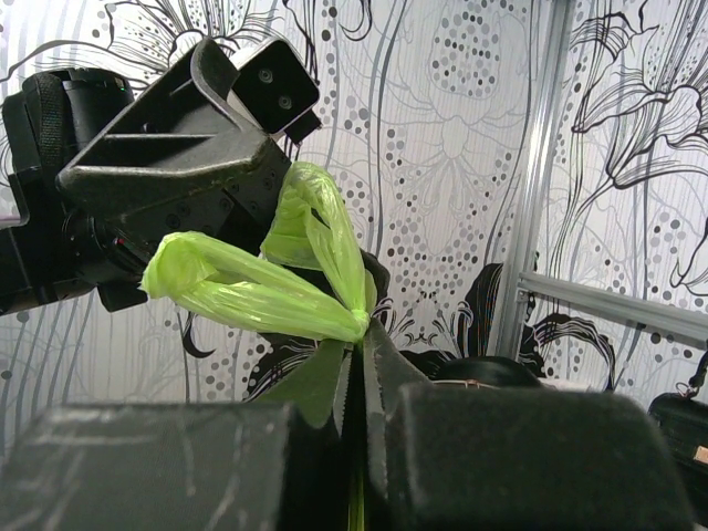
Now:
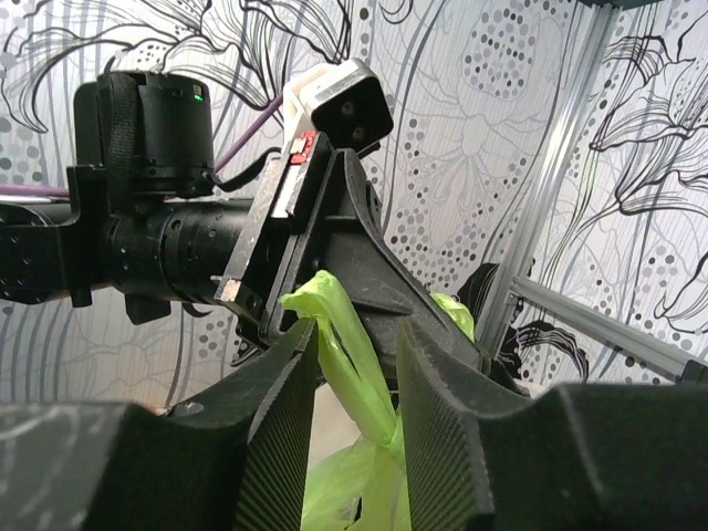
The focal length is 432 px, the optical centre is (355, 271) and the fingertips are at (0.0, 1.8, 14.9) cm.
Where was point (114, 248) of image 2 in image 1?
[66, 239]
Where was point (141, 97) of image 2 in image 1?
[66, 92]
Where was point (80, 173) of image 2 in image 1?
[22, 177]
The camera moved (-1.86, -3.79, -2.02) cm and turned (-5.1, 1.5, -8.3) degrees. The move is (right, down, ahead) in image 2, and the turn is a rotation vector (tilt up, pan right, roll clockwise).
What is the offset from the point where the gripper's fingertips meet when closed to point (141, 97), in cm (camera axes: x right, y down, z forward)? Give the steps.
In image 1: (66, 92)
Lens distortion: small
Corrected for the turn = (66, 92) rotated by (5.1, -1.5, 8.3) degrees = (69, -3)
Shift in y = -3 - 97 = -100 px
Pixels from centre = -3 - 271 = -274 px
Depth = (focal length * move down - pixels from centre * move ahead) / shift = (432 * (-3.79) - (-274) * (-2.02)) / (-100) = (-1637.28 - 553.48) / (-100) = -2190.76 / (-100) = 21.9 cm
Right of the camera ≈ -11.0 cm
Down from the camera ≈ -8.9 cm
Offset = (right, down, depth) - fingertips = (-11.0, -8.9, 21.9) - (0.0, 1.8, 14.9) = (-11.0, -10.7, 7.0) cm
Would the fingertips close on that exact spot? no
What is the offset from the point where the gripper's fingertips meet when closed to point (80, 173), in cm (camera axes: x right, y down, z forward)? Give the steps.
In image 1: (22, 177)
Lens distortion: small
Corrected for the turn = (22, 177) rotated by (5.1, -1.5, 8.3) degrees = (14, 83)
Shift in y = 83 - 173 = -90 px
Pixels from centre = 83 - 271 = -188 px
Depth = (focal length * move down - pixels from centre * move ahead) / shift = (432 * (-3.79) - (-188) * (-2.02)) / (-90) = (-1637.28 - 379.76) / (-90) = -2017.04 / (-90) = 22.4 cm
Right of the camera ≈ -14.5 cm
Down from the camera ≈ -5.2 cm
Offset = (right, down, depth) - fingertips = (-14.5, -5.2, 22.4) - (0.0, 1.8, 14.9) = (-14.5, -7.0, 7.5) cm
Would the fingertips close on that exact spot? no
